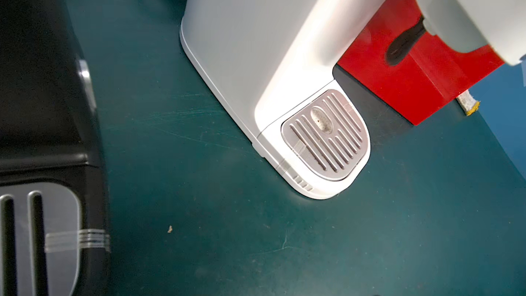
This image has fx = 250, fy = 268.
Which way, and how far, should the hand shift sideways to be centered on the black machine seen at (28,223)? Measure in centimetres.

Best guess: 12 centimetres to the left.

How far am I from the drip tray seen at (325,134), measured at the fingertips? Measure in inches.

The drip tray seen at (325,134) is 5 inches away.

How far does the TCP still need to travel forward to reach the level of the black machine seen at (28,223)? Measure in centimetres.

2 centimetres from the fingertips.

